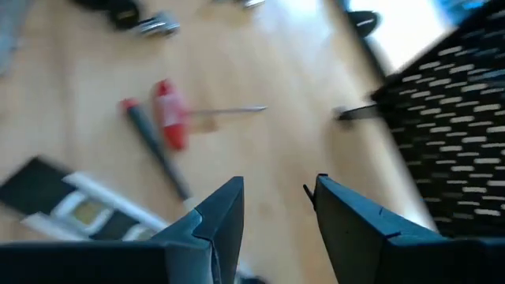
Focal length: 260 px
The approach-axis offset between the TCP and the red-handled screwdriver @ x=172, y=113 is 150 millimetres.
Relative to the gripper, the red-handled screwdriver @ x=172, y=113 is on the left.
